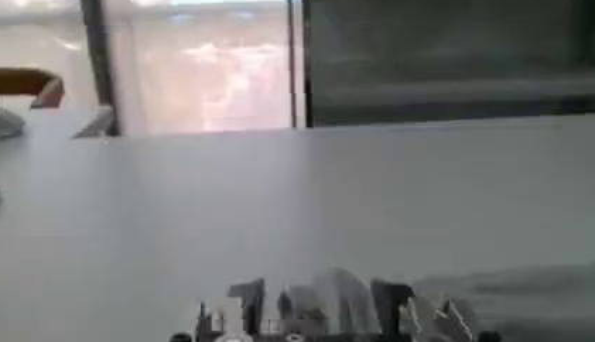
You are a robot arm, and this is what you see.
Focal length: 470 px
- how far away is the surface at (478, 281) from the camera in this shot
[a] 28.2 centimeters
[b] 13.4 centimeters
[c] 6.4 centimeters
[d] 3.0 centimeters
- [a]
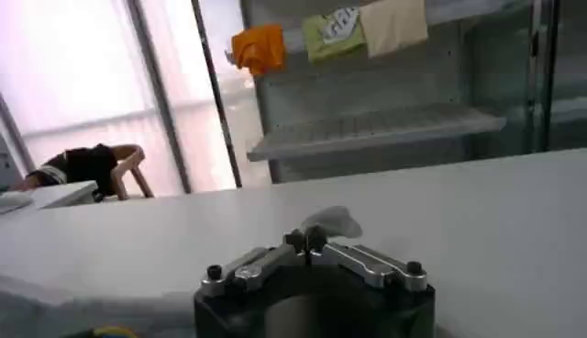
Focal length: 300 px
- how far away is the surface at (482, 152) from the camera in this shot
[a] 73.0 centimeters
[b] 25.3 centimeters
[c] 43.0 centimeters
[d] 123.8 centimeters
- [d]
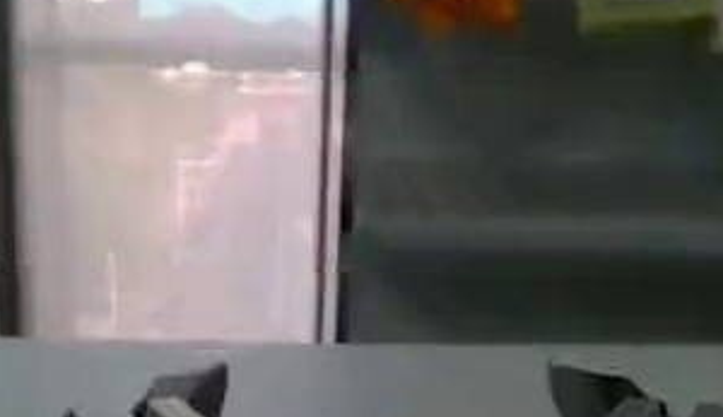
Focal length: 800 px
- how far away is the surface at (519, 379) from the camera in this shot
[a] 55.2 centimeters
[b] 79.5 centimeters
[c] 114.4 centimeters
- [a]
